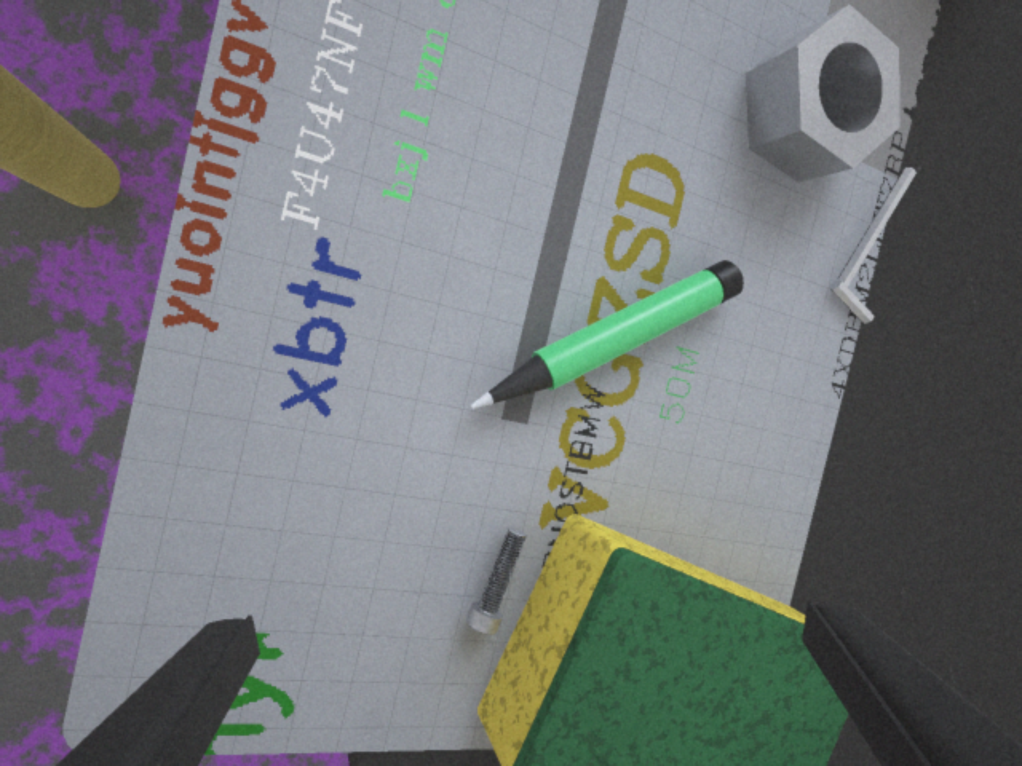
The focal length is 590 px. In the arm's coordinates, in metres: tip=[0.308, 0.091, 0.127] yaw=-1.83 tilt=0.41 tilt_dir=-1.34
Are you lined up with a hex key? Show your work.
Hex key: at (866, 246)
Going straight down, the gripper lands at: (443, 513)
Offset right in the image ≈ 0.150 m
Offset up in the image ≈ 0.072 m
Image right, in the arm's axes = (cos(yaw), sin(yaw)) = (cos(-1.83), sin(-1.83)) = (-0.256, -0.967)
Image up, in the arm's axes = (-sin(yaw), cos(yaw)) = (0.967, -0.256)
Move = offset right × image right + offset up × image up = 0.150 × (-0.256, -0.967) + 0.072 × (0.967, -0.256) = (0.031, -0.163) m
Goal = tip + move = (0.308, 0.091) + (0.031, -0.163) = (0.339, -0.072) m
Length of the move = √(0.031² + (-0.163)²) = 0.166 m
Lined up (within 0.02 m)? 0.166 ≥ 0.02, so no
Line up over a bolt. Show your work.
Bolt: at (495, 586)
Going straight down, the gripper lands at: (443, 513)
Offset right in the image ≈ 0.013 m
Offset up in the image ≈ -0.020 m
Image right, in the arm's axes = (cos(yaw), sin(yaw)) = (cos(-1.83), sin(-1.83)) = (-0.256, -0.967)
Image up, in the arm's axes = (-sin(yaw), cos(yaw)) = (0.967, -0.256)
Move = offset right × image right + offset up × image up = 0.013 × (-0.256, -0.967) + (-0.020) × (0.967, -0.256) = (-0.023, -0.007) m
Goal = tip + move = (0.308, 0.091) + (-0.023, -0.007) = (0.285, 0.084) m
Length of the move = √((-0.023)² + (-0.007)²) = 0.024 m
Already lined up (within 0.02 m)? 0.024 ≥ 0.02, so no
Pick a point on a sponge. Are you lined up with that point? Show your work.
Sponge: at (653, 667)
Going straight down, the gripper lands at: (443, 513)
Offset right in the image ≈ 0.046 m
Offset up in the image ≈ -0.037 m
Image right, in the arm's axes = (cos(yaw), sin(yaw)) = (cos(-1.83), sin(-1.83)) = (-0.256, -0.967)
Image up, in the arm's axes = (-sin(yaw), cos(yaw)) = (0.967, -0.256)
Move = offset right × image right + offset up × image up = 0.046 × (-0.256, -0.967) + (-0.037) × (0.967, -0.256) = (-0.048, -0.035) m
Goal = tip + move = (0.308, 0.091) + (-0.048, -0.035) = (0.260, 0.056) m
Length of the move = √((-0.048)² + (-0.035)²) = 0.059 m
Lined up (within 0.02 m)? 0.059 ≥ 0.02, so no
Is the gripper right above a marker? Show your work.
Marker: at (620, 332)
Going straight down, the gripper lands at: (443, 513)
Offset right in the image ≈ 0.050 m
Offset up in the image ≈ 0.047 m
Image right, in the arm's axes = (cos(yaw), sin(yaw)) = (cos(-1.83), sin(-1.83)) = (-0.256, -0.967)
Image up, in the arm's axes = (-sin(yaw), cos(yaw)) = (0.967, -0.256)
Move = offset right × image right + offset up × image up = 0.050 × (-0.256, -0.967) + 0.047 × (0.967, -0.256) = (0.033, -0.060) m
Goal = tip + move = (0.308, 0.091) + (0.033, -0.060) = (0.341, 0.031) m
Length of the move = √(0.033² + (-0.060)²) = 0.068 m
Lined up (within 0.02 m)? 0.068 ≥ 0.02, so no
